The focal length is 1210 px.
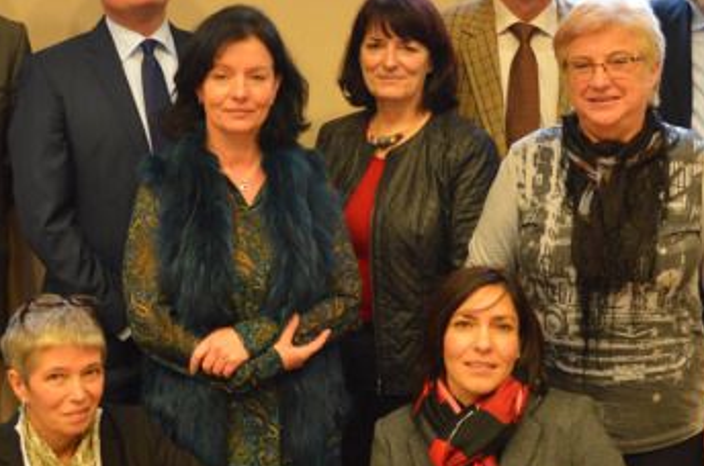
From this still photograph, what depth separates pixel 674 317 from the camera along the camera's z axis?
2254mm

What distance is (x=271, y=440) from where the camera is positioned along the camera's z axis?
2365 mm

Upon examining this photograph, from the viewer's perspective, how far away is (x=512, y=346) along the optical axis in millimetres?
2096

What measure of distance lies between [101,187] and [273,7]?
0.77 m

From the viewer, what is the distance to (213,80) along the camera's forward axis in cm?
233

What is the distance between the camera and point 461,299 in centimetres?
210

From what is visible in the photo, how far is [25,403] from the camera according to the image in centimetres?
218

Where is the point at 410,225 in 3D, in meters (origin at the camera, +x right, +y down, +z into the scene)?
(0.12, -0.01, 2.46)

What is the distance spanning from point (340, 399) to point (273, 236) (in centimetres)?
37

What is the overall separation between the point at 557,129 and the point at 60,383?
3.37 feet

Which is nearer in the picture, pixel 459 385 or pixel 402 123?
pixel 459 385

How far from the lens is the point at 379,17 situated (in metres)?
2.50

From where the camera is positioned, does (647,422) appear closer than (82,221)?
Yes

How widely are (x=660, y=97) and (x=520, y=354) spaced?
3.22 feet

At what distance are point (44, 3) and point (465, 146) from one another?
49.7 inches

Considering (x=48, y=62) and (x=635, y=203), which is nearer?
(x=635, y=203)

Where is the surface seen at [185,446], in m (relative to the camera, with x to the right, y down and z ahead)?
(-0.32, 0.41, 2.34)

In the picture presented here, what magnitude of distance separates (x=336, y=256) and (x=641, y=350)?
23.8 inches

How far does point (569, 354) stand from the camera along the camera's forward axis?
2281 mm

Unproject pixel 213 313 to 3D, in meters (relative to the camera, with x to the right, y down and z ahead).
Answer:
(-0.26, 0.15, 2.31)

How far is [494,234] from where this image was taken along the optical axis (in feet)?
7.60
